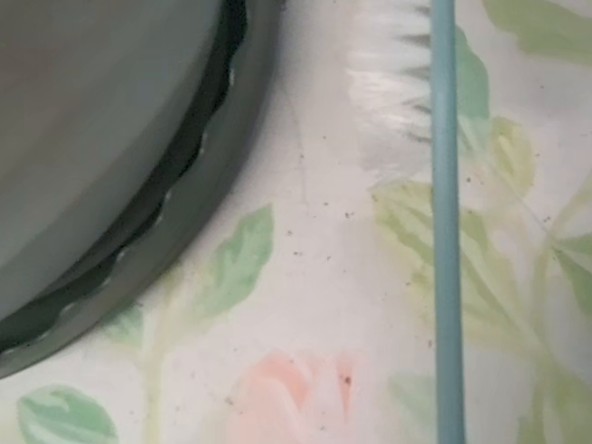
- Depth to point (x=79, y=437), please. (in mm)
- From the lens, point (x=79, y=437) is about 207 mm away.
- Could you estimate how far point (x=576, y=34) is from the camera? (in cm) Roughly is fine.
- Measured from the camera, point (x=576, y=34) is 17 cm away.
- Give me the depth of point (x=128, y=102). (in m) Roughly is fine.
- The distance between the lens and point (x=128, y=102) is 0.17 m.
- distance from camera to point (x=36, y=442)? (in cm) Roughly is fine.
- The distance between the lens and point (x=36, y=442) is 21 cm.
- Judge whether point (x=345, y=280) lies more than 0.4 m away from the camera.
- no
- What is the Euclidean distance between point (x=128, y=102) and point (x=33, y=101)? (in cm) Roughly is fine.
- The Euclidean distance from point (x=128, y=102) to point (x=33, y=101) measures 2 cm.
